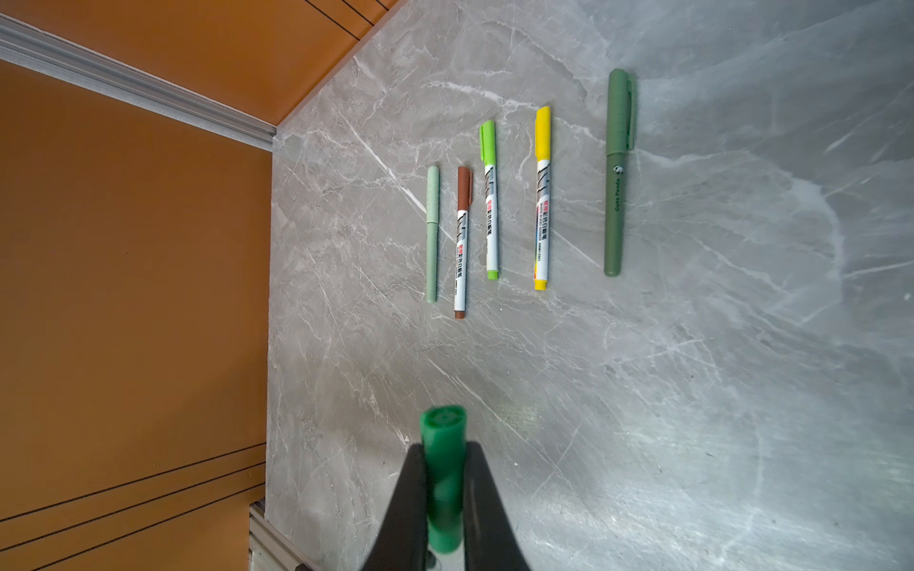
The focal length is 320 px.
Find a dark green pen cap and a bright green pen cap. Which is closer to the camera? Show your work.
Dark green pen cap: pixel (620, 96), depth ≈ 22.8 cm
Bright green pen cap: pixel (487, 129), depth ≈ 30.6 cm
Depths: 22.8 < 30.6
Closer to the camera: dark green pen cap
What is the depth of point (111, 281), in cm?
52.1
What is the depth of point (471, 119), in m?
0.331
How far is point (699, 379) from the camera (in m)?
0.197
